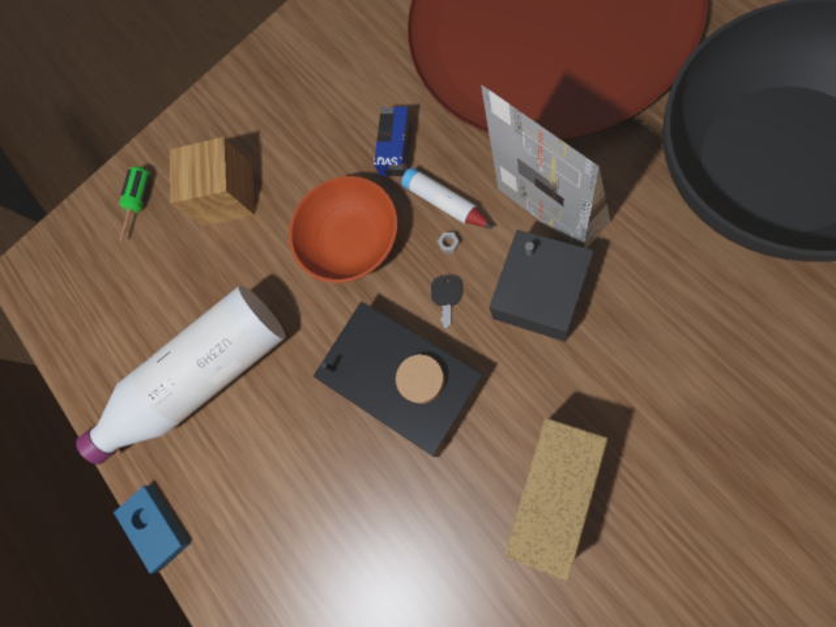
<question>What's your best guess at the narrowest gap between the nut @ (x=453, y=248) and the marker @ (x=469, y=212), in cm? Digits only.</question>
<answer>1.2</answer>
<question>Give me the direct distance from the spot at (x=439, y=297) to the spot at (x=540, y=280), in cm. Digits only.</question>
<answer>9.2</answer>
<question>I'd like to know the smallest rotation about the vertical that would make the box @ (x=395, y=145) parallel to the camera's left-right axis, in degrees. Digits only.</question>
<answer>84</answer>
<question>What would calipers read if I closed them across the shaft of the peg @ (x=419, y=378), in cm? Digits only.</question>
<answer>3.7</answer>
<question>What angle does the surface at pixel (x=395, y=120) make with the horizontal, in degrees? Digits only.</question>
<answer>0</answer>
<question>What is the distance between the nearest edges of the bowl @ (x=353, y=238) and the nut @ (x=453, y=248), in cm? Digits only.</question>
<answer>3.7</answer>
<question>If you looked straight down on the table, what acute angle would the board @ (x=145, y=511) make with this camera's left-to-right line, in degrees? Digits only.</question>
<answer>49</answer>
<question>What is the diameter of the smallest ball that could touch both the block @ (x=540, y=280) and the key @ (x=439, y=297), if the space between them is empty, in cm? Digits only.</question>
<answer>3.1</answer>
